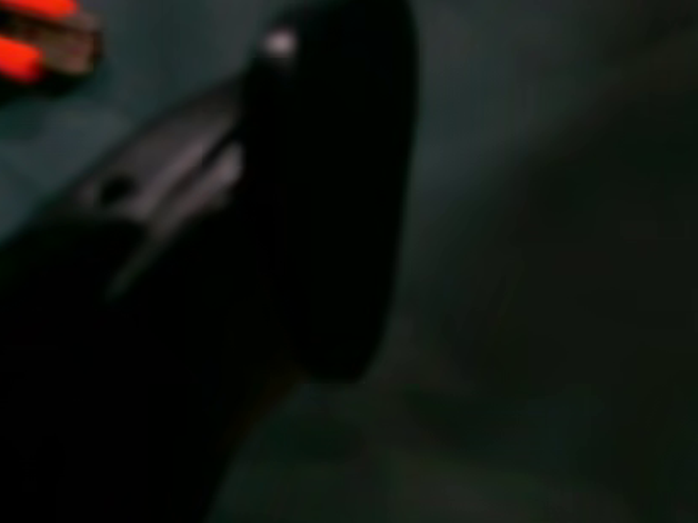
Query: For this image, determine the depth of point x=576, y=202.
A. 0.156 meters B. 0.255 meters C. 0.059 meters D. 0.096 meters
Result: B
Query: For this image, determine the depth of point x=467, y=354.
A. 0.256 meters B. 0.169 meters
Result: A
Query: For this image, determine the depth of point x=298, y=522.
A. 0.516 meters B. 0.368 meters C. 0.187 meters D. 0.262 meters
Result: D
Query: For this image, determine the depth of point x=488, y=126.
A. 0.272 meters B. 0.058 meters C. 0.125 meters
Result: A
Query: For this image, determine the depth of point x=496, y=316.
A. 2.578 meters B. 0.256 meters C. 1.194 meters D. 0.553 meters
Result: B
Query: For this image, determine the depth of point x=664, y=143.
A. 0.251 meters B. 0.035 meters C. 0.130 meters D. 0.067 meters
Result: A
